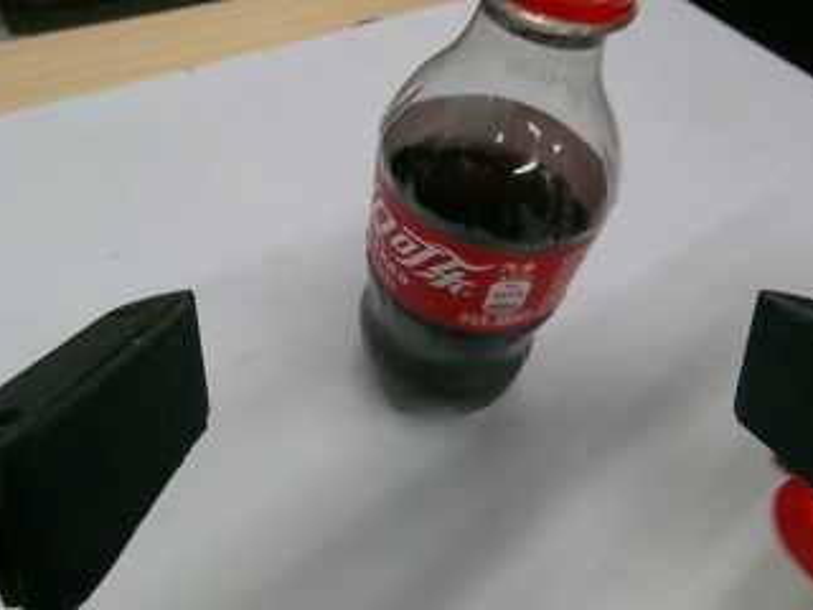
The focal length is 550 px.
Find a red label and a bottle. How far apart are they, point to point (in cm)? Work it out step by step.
Red label: at (468, 285), depth ≈ 14.2 cm
Bottle: at (496, 166), depth ≈ 12.9 cm
Offset across the image ≈ 2.8 cm
Depth offset = 14.2 - 12.9 = 1.3 cm
Total distance = √(offset across the image² + depth offset²) = √(2.8² + 1.3²) = 3.1 cm
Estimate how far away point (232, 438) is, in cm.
18.6
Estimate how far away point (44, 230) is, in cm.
22.2
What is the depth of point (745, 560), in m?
0.190
